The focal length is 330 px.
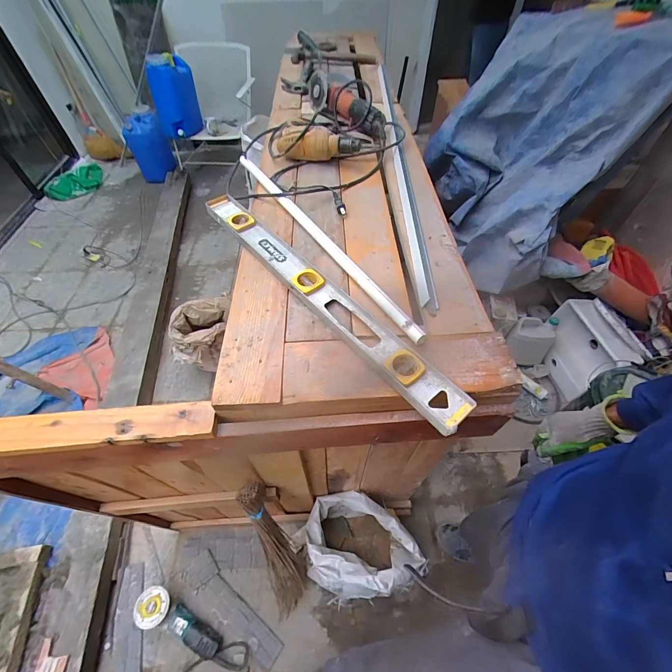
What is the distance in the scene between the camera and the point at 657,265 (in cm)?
170.6

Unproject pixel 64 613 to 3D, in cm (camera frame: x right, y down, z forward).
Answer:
(-77.6, 79.3, 93.6)

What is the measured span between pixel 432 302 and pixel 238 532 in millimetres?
1091

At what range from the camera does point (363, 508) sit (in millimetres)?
937

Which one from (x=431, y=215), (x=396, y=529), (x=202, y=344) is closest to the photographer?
(x=431, y=215)

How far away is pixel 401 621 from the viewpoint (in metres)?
1.027

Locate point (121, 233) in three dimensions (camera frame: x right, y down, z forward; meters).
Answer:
(-1.379, -0.662, 2.104)

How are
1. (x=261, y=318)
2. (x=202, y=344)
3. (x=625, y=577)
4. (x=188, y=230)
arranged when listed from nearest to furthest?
(x=625, y=577)
(x=261, y=318)
(x=202, y=344)
(x=188, y=230)

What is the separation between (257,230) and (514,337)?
130.4 cm

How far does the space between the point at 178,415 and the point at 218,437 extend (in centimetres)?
6.0

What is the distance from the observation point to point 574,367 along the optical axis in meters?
1.453

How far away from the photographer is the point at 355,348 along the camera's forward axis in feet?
1.530

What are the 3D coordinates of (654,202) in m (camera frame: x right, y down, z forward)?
(1.592, -0.667, 1.636)

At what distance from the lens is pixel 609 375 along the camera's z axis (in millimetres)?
1154

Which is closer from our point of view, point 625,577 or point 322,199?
point 625,577

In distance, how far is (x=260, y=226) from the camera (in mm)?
618

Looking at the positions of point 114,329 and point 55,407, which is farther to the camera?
point 114,329

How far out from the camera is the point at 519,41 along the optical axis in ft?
4.900

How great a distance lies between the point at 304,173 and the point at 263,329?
0.465 metres

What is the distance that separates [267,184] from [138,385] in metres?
1.130

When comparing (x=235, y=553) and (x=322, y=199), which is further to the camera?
(x=235, y=553)

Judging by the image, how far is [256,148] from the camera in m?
1.636

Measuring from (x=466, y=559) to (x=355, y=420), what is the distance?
3.108 feet
